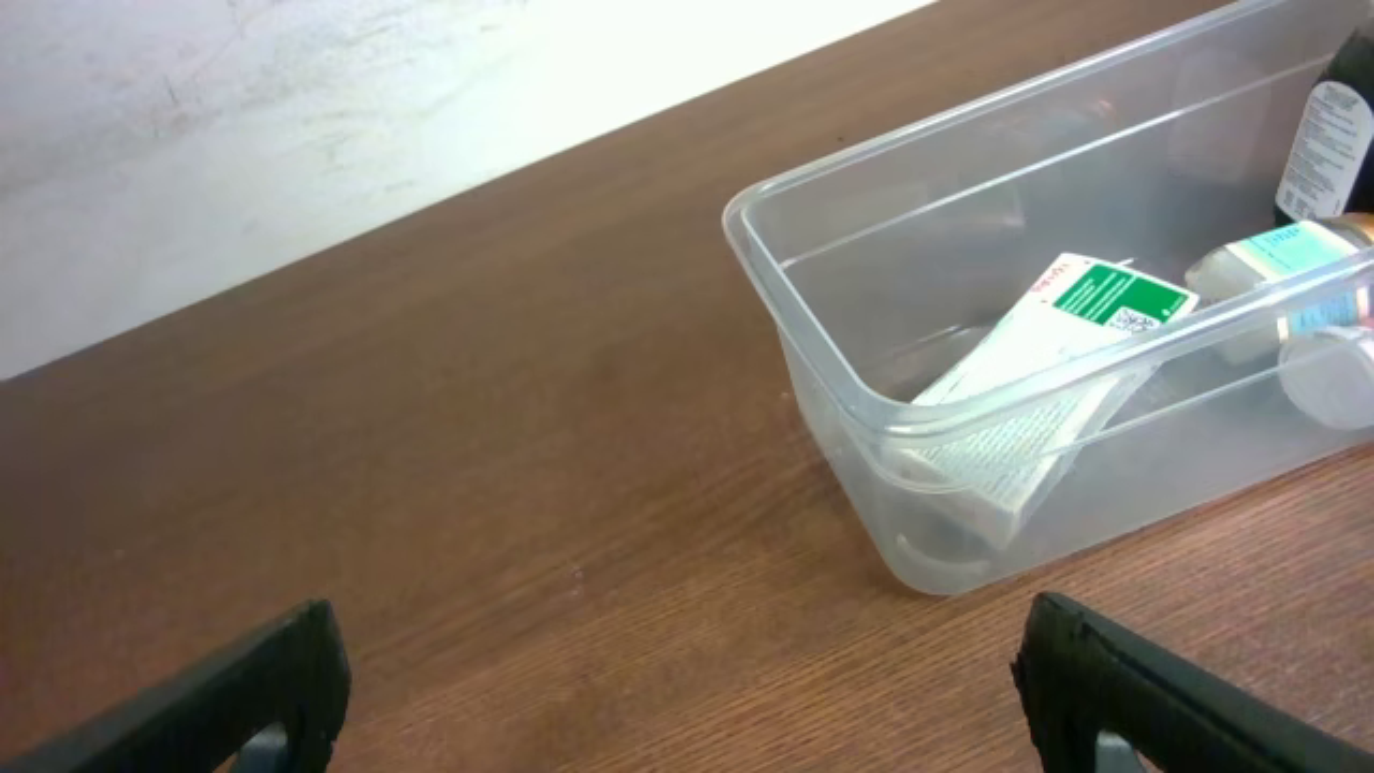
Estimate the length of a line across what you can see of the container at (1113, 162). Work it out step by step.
Real span ~ 15.6 cm
Opposite edges: (1032, 79), (1191, 506)
Span in pixels = sqrt((1191 - 1032)**2 + (506 - 79)**2) = 456 px
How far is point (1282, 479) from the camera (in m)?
0.227
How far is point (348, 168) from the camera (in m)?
0.535
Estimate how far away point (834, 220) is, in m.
0.252
